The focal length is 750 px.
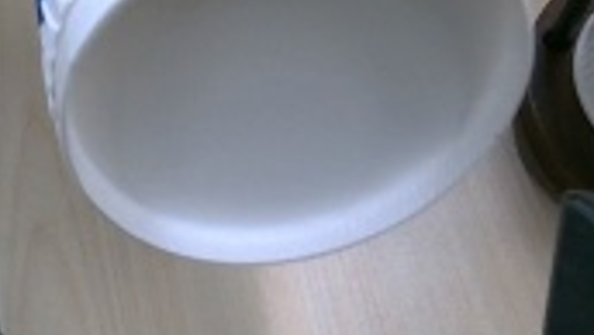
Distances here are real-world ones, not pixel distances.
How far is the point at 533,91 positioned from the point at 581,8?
2.6cm

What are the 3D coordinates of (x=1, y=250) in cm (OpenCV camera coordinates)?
(-8.6, 2.4, 21.0)

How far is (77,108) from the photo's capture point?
0.08 m

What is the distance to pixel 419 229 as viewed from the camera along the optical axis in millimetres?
220

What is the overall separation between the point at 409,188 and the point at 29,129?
159 millimetres

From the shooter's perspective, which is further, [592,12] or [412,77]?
[592,12]

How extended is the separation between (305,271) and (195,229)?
0.371 feet

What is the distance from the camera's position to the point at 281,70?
92 millimetres

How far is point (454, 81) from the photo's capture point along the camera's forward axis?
96mm

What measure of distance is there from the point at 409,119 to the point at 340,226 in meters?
0.02

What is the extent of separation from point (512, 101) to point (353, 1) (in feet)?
0.08

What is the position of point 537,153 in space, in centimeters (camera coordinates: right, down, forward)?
(6.9, -0.4, 22.8)

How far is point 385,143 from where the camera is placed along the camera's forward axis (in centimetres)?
10.4

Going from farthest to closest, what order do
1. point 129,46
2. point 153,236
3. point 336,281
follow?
point 336,281 > point 153,236 > point 129,46

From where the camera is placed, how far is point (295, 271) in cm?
21.3

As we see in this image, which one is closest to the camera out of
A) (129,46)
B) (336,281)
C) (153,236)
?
(129,46)

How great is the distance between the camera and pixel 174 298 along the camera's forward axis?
0.21 metres

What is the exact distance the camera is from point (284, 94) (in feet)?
0.31

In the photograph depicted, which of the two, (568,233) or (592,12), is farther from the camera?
(592,12)

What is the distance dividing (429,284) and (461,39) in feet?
0.43

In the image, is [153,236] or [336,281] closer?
[153,236]

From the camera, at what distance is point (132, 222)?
97 millimetres

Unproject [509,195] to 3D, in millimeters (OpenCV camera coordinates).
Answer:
(61, 8, 227)
